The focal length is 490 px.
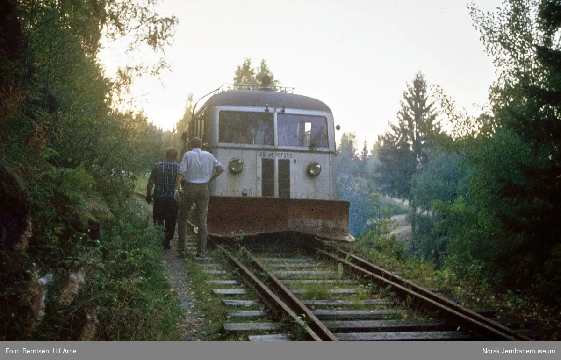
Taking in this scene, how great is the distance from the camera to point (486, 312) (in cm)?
544

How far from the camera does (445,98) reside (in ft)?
67.1

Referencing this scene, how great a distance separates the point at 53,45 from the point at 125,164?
9.22 ft

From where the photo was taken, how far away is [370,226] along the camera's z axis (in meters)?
11.4

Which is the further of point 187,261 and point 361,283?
point 187,261

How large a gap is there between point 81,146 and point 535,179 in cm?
678

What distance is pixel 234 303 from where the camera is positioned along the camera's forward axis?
5.46m

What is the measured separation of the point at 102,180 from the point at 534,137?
22.2 feet

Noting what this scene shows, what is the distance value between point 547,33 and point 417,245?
3143cm

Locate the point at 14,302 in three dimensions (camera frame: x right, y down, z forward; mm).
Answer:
(-1853, 856, 3414)

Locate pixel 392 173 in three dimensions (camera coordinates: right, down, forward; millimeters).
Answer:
(11453, -667, 49969)

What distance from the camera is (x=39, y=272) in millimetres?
3768

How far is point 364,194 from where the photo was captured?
2394 inches

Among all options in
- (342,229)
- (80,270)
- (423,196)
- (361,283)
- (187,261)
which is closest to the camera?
(80,270)

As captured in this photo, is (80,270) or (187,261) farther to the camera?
(187,261)

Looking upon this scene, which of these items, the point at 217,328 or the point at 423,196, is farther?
the point at 423,196

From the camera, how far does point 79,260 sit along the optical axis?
427 centimetres

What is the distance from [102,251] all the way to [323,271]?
10.9 feet

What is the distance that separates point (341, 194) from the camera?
64250 millimetres

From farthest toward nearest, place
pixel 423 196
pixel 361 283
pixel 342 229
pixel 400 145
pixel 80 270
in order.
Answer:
pixel 400 145, pixel 423 196, pixel 342 229, pixel 361 283, pixel 80 270

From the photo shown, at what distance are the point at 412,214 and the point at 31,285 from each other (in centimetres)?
3640

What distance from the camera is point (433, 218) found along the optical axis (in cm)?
3612

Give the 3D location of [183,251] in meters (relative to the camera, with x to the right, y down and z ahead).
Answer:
(-1.64, 1.21, 8.27)
